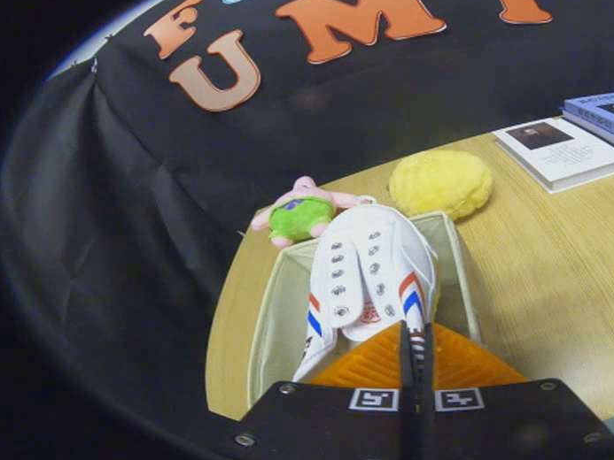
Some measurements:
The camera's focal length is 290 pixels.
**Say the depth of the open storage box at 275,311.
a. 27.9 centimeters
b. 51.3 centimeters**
a. 27.9 centimeters

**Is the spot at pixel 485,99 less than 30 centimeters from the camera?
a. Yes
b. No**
b. No

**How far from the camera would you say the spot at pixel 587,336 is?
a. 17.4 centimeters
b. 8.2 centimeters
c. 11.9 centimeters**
a. 17.4 centimeters

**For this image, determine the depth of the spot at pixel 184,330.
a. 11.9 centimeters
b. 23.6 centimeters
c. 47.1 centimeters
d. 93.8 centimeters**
d. 93.8 centimeters

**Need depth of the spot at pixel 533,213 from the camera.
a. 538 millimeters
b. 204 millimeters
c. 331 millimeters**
c. 331 millimeters

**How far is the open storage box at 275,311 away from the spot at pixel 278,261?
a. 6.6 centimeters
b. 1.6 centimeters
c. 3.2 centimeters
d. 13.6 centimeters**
a. 6.6 centimeters

